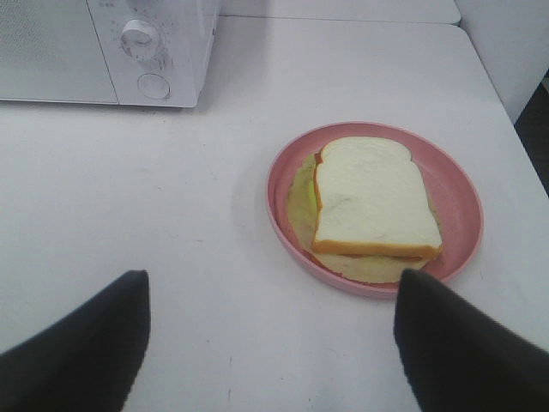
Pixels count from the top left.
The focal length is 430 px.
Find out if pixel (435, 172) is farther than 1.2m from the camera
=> no
